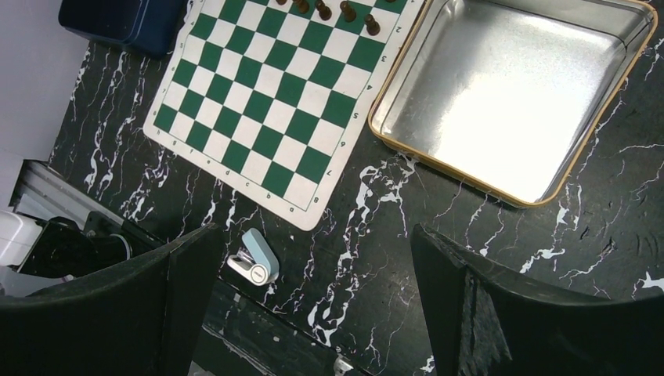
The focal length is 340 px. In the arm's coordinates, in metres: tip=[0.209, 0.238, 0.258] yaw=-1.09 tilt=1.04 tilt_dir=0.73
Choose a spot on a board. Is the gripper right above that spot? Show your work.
Board: at (275, 77)
Spot straight below the gripper: (410, 230)
Error right in the image ≈ -0.166 m
Error up in the image ≈ 0.201 m
Image right, in the arm's axes = (cos(yaw), sin(yaw)) = (cos(-1.09), sin(-1.09)) = (0.462, -0.887)
Image up, in the arm's axes = (-sin(yaw), cos(yaw)) = (0.887, 0.462)
Move = error right · image right + error up · image up = -0.166 · (0.462, -0.887) + 0.201 · (0.887, 0.462) = (0.102, 0.240) m
New position = tip + move = (0.209, 0.238) + (0.102, 0.240) = (0.311, 0.478) m
Length of the move = √(0.102² + 0.240²) = 0.261 m
Lined up (within 0.02 m)? 0.261 ≥ 0.02, so no
